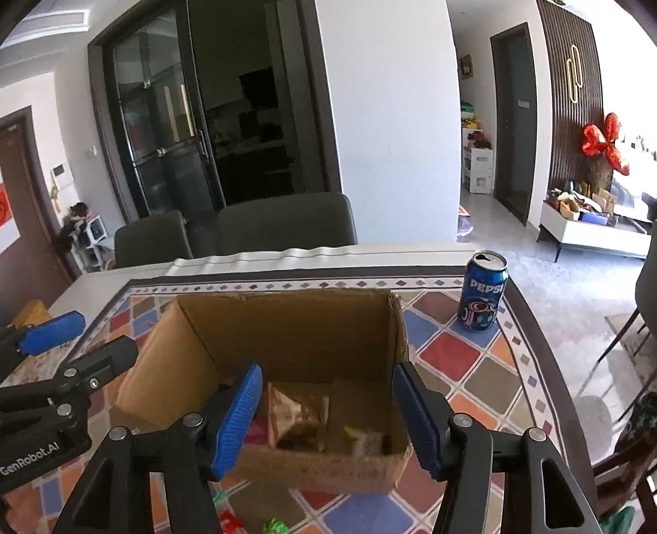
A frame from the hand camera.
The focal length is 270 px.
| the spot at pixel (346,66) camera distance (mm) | 989 |
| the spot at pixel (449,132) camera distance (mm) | 1093 |
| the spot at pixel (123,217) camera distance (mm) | 1579 |
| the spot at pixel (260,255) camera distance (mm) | 653 |
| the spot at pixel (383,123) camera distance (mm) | 1122 |
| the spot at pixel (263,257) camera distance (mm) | 647 |
